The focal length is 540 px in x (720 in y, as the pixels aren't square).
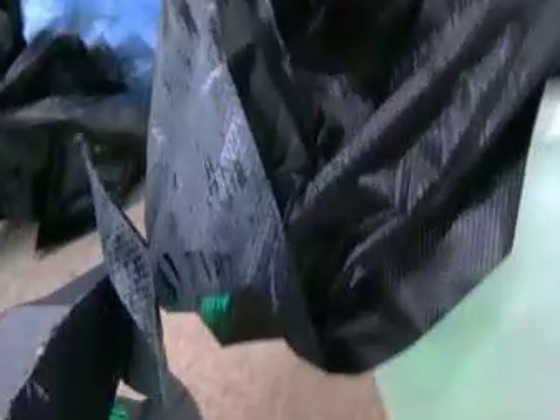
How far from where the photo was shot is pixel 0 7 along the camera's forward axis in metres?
0.820

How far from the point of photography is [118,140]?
73.5cm

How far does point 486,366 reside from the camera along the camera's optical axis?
0.753 feet

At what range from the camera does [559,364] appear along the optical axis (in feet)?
0.699

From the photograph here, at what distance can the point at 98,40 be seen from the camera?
79.4 centimetres

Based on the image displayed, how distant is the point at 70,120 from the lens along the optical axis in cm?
72.2

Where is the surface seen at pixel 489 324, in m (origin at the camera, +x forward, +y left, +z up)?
(0.214, -0.086, -0.035)

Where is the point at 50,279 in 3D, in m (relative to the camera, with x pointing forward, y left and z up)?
(0.716, 0.297, -0.069)

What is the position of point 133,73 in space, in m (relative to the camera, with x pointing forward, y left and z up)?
(0.786, 0.205, 0.143)

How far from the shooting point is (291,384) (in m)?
0.477

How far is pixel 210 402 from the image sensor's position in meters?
0.496

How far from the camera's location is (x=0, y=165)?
0.756 metres
